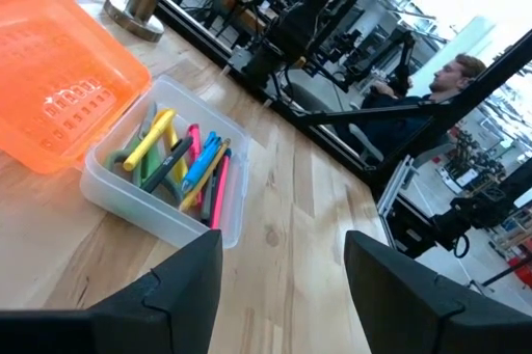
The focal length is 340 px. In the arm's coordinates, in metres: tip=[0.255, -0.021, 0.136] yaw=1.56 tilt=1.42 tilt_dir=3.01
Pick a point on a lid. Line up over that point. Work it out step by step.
Lid: at (32, 76)
Spot straight below the gripper: below the picture
Offset right in the picture ~ -0.171 m
Offset up in the picture ~ 0.217 m
Picture right, in the arm's axes = (cos(yaw), sin(yaw)) = (cos(1.56), sin(1.56)) = (0.011, 1.000)
Picture up, in the arm's axes = (-sin(yaw), cos(yaw)) = (-1.000, 0.011)
Move = offset right * picture right + offset up * picture up = -0.171 * (0.011, 1.000) + 0.217 * (-1.000, 0.011) = (-0.219, -0.169) m
Goal = tip + move = (0.255, -0.021) + (-0.219, -0.169) = (0.036, -0.190) m
Length of the move = sqrt((-0.219)**2 + (-0.169)**2) = 0.277 m
Lined up before moving (within 0.02 m)? 0.277 >= 0.02, so no
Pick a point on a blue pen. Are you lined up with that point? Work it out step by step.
Blue pen: at (212, 143)
Spot straight below the gripper: below the picture
Offset right in the picture ~ -0.002 m
Offset up in the picture ~ 0.274 m
Picture right, in the arm's axes = (cos(yaw), sin(yaw)) = (cos(1.56), sin(1.56)) = (0.011, 1.000)
Picture up, in the arm's axes = (-sin(yaw), cos(yaw)) = (-1.000, 0.011)
Move = offset right * picture right + offset up * picture up = -0.002 * (0.011, 1.000) + 0.274 * (-1.000, 0.011) = (-0.274, 0.001) m
Goal = tip + move = (0.255, -0.021) + (-0.274, 0.001) = (-0.019, -0.020) m
Length of the move = sqrt((-0.274)**2 + 0.001**2) = 0.274 m
Lined up (within 0.02 m)? 0.274 >= 0.02, so no
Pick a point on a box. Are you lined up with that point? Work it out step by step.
Box: at (108, 191)
Spot straight below the gripper: below the picture
Offset right in the picture ~ -0.063 m
Offset up in the picture ~ 0.120 m
Picture right, in the arm's axes = (cos(yaw), sin(yaw)) = (cos(1.56), sin(1.56)) = (0.011, 1.000)
Picture up, in the arm's axes = (-sin(yaw), cos(yaw)) = (-1.000, 0.011)
Move = offset right * picture right + offset up * picture up = -0.063 * (0.011, 1.000) + 0.120 * (-1.000, 0.011) = (-0.121, -0.062) m
Goal = tip + move = (0.255, -0.021) + (-0.121, -0.062) = (0.134, -0.083) m
Length of the move = sqrt((-0.121)**2 + (-0.062)**2) = 0.136 m
Lined up (within 0.02 m)? 0.136 >= 0.02, so no
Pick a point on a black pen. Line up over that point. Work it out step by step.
Black pen: at (183, 145)
Spot straight below the gripper: below the picture
Offset right in the picture ~ -0.031 m
Offset up in the picture ~ 0.238 m
Picture right, in the arm's axes = (cos(yaw), sin(yaw)) = (cos(1.56), sin(1.56)) = (0.011, 1.000)
Picture up, in the arm's axes = (-sin(yaw), cos(yaw)) = (-1.000, 0.011)
Move = offset right * picture right + offset up * picture up = -0.031 * (0.011, 1.000) + 0.238 * (-1.000, 0.011) = (-0.238, -0.028) m
Goal = tip + move = (0.255, -0.021) + (-0.238, -0.028) = (0.017, -0.049) m
Length of the move = sqrt((-0.238)**2 + (-0.028)**2) = 0.240 m
Lined up before moving (within 0.02 m)? 0.240 >= 0.02, so no
